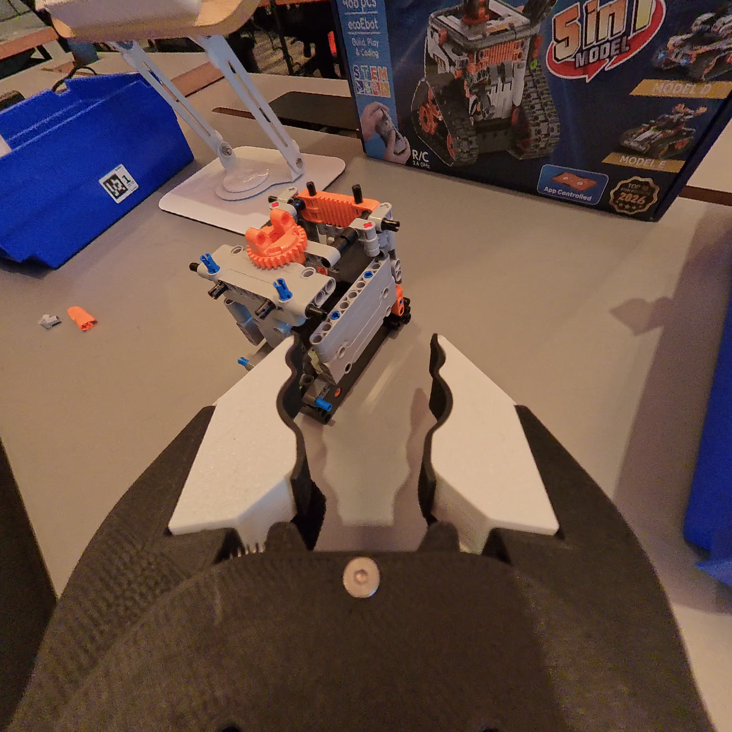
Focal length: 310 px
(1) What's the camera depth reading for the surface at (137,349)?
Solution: 0.273 m
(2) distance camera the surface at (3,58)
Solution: 1.170 m
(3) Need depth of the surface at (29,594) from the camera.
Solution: 0.168 m
